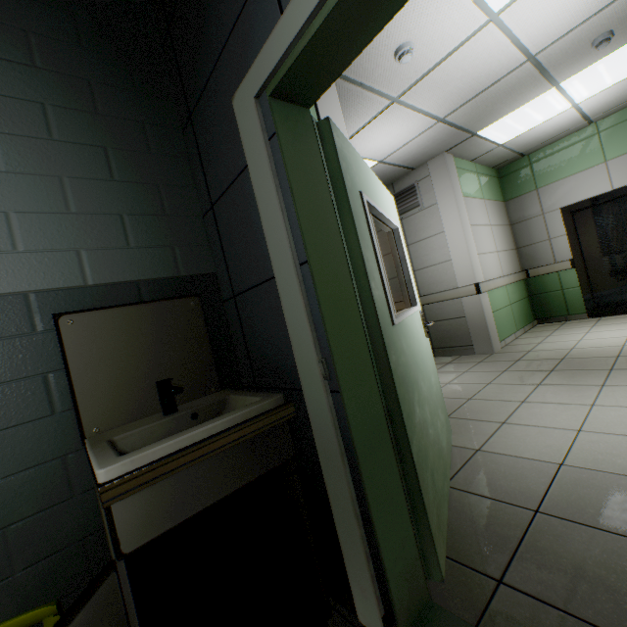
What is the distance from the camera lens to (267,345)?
1.47 m

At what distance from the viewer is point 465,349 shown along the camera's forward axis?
529cm

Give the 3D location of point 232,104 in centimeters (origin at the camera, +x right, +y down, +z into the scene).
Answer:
(-33, -86, 130)

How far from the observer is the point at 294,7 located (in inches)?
37.5

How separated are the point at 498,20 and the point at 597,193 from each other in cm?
437

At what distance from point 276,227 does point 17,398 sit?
1174mm

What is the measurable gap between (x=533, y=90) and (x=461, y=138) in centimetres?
96

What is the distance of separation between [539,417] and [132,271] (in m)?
3.09

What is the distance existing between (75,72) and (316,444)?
6.65 feet

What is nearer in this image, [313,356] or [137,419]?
[313,356]

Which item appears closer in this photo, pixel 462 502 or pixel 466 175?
pixel 462 502

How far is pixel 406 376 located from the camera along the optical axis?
5.05 ft

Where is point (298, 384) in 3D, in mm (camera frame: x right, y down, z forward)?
(-65, 303, 1336)

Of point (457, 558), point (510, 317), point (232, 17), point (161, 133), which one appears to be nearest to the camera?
point (232, 17)

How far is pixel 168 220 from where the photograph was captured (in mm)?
1635

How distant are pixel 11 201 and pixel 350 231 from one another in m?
1.38

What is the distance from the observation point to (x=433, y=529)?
135 centimetres

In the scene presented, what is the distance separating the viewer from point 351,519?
3.91 ft

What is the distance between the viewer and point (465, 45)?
283 cm

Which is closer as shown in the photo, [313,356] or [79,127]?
[313,356]

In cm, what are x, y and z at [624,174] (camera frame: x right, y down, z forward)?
(510, -227, 514)

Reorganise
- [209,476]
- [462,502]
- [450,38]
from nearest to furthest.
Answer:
[209,476] → [462,502] → [450,38]

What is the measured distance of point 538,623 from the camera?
1.11 m
